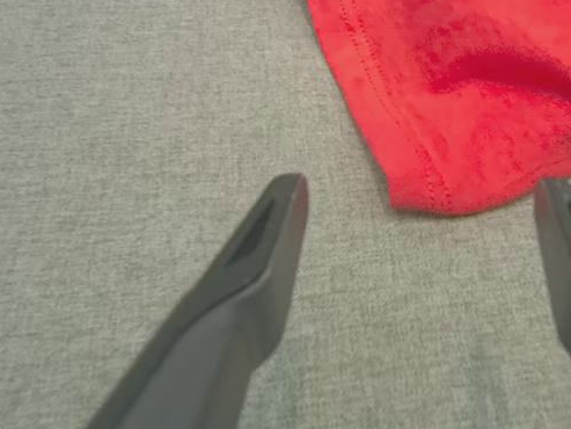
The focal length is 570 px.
Question: does pixel (140, 7) sit further than 140 mm away from the lens
Answer: yes

Question: Which object lies further away from the lens, pixel (26, 75) or pixel (526, 133)?
Answer: pixel (26, 75)

Question: Pixel (52, 417) and pixel (483, 33): which one is nearer to the camera?
Answer: pixel (52, 417)

